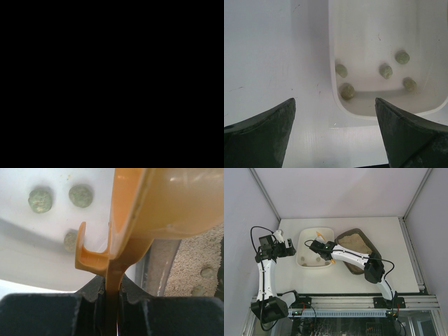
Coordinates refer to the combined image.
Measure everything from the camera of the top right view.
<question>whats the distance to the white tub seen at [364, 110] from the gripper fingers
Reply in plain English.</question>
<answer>It measures 16.7 centimeters.</answer>
